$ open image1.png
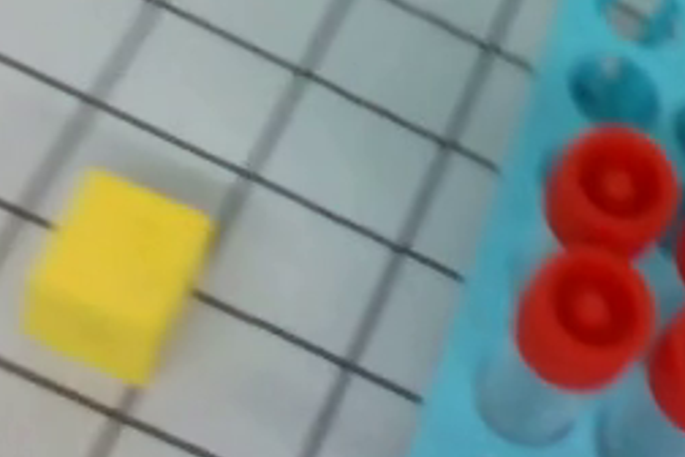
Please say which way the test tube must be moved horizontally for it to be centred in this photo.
Left
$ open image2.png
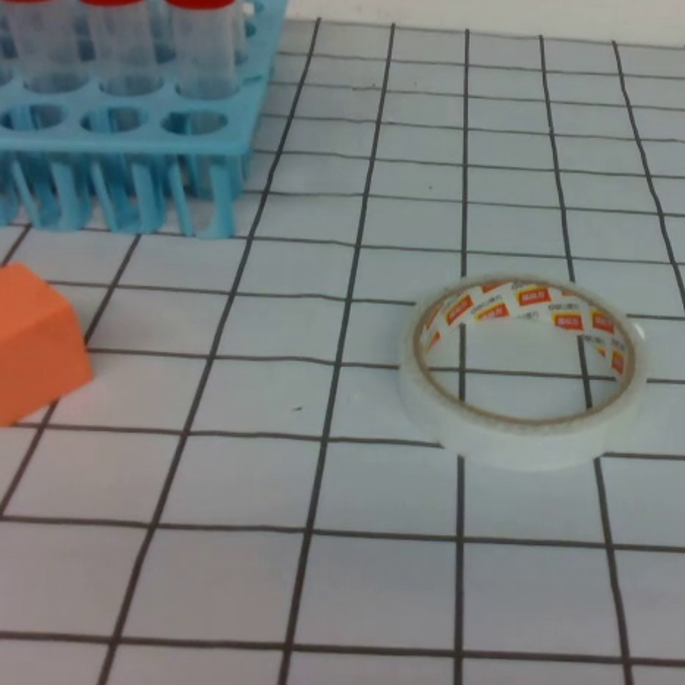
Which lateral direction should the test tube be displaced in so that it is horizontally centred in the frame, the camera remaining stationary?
Right
